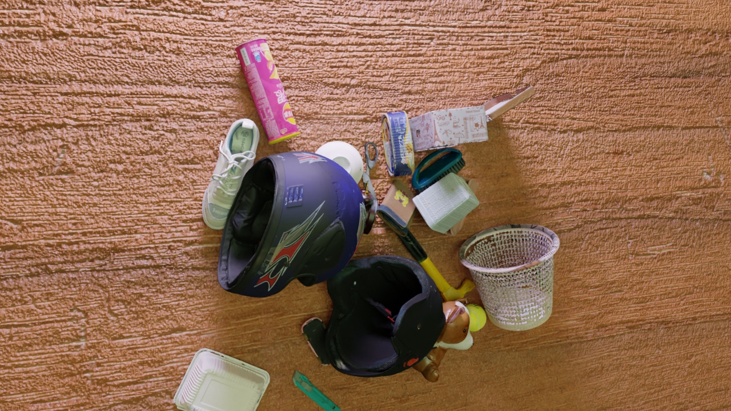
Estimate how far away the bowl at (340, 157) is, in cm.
115.2
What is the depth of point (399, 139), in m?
1.171
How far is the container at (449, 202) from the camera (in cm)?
118.2
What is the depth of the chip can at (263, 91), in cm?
110.7
